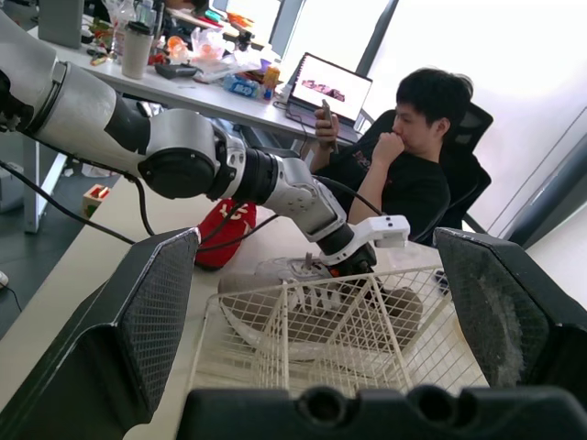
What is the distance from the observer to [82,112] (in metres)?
0.277

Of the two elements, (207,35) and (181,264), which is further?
(207,35)

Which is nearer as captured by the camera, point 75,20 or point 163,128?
point 163,128

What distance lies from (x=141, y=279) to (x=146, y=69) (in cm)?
130.0

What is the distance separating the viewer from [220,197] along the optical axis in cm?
37.2

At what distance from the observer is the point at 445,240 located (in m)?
0.100

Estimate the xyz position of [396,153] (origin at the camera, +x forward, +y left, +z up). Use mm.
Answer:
(944, -273, 188)

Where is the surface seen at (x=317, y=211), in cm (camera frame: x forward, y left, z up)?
(41.4, -2.8, 1.5)

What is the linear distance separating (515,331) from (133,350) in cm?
7.1

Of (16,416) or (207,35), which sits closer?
(16,416)

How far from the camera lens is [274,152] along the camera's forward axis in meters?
0.414

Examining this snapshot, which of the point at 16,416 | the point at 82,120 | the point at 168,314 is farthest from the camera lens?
the point at 82,120

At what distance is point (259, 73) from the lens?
4.516 ft

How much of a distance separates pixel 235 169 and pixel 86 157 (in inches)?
5.13

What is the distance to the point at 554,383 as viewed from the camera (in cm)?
6.2

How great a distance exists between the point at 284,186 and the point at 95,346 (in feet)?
1.095

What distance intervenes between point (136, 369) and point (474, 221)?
4.146ft

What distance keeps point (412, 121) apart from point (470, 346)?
1.001m

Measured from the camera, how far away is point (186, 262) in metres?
0.095

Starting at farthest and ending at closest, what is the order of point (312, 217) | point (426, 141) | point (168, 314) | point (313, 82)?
1. point (313, 82)
2. point (426, 141)
3. point (312, 217)
4. point (168, 314)

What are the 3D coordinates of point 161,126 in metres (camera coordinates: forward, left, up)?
(0.318, 0.118, 0.088)

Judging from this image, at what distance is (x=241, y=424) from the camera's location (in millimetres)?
45

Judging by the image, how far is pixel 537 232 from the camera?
1.000 metres
